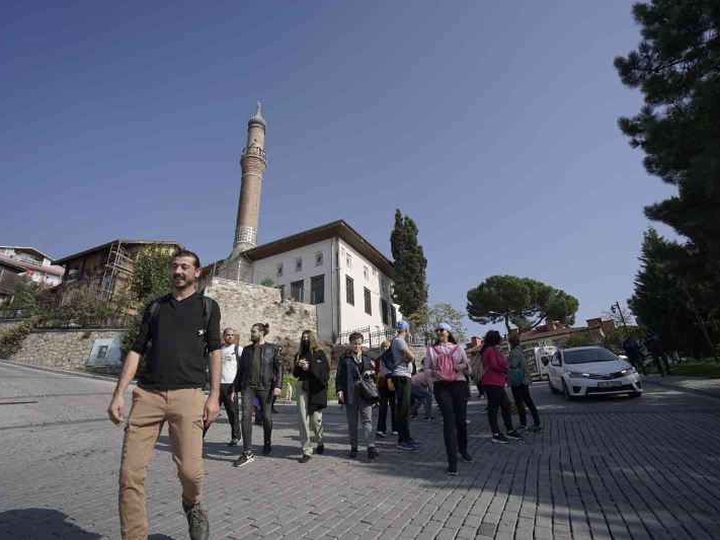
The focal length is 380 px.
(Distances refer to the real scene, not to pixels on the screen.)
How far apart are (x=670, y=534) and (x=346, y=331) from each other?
2478 centimetres

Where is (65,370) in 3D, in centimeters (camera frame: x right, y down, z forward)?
(-1663, 565, 2104)

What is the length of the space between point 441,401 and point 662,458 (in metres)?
2.73

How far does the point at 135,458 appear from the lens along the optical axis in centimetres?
241

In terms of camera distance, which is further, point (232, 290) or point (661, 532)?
point (232, 290)

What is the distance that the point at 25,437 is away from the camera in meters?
6.47

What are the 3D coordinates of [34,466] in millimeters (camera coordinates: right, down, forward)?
(-4198, 2535, 4811)

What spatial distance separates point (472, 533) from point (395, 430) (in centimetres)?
461

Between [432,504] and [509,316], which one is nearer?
[432,504]

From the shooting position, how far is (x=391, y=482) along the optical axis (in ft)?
13.7

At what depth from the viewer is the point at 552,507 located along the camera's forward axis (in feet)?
11.0

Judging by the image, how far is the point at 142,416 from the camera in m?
2.49

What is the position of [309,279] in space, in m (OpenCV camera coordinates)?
(-3.94, 0.70, 29.16)

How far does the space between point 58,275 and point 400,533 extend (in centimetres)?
7267

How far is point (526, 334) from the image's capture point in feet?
178

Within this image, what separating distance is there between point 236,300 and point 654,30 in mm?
22341

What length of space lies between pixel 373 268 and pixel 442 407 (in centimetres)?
2951

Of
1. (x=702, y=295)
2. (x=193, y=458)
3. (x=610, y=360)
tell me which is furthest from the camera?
(x=702, y=295)

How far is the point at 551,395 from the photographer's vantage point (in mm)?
12410

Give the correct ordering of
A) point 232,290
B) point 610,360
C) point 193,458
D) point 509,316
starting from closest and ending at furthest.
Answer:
point 193,458, point 610,360, point 232,290, point 509,316

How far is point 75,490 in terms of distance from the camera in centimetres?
386

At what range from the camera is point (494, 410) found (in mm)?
6258

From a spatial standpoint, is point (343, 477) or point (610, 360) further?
point (610, 360)
